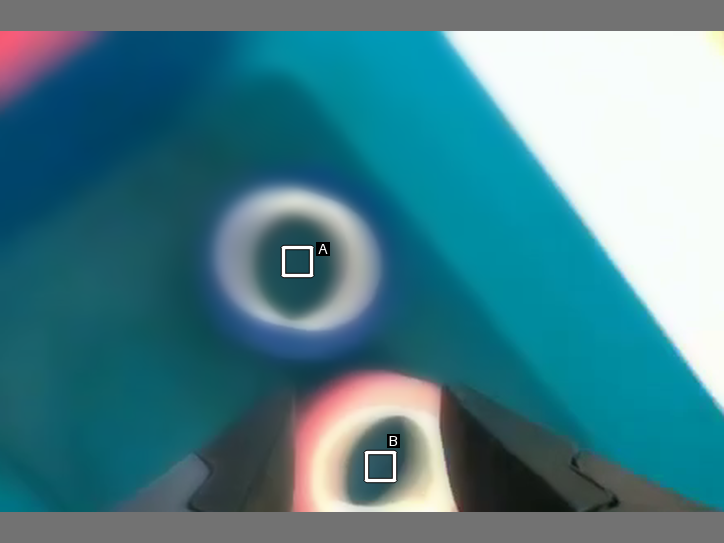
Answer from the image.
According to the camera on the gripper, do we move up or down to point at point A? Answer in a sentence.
It has to go up to point at point A.
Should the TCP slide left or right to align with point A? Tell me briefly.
Should be left.
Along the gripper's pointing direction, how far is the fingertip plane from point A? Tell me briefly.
3.3 inches along the approach axis.
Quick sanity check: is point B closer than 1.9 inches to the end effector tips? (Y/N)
N.
